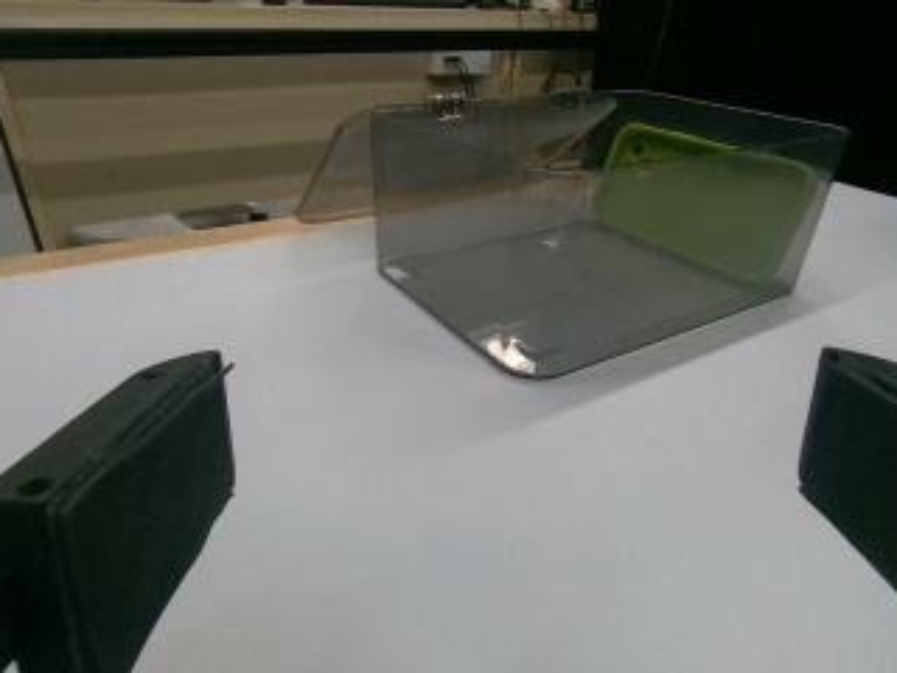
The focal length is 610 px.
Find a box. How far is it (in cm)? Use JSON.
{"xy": [595, 217], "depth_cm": 25.2}
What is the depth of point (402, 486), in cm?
22.0
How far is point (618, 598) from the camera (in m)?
0.181
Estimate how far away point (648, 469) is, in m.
0.232
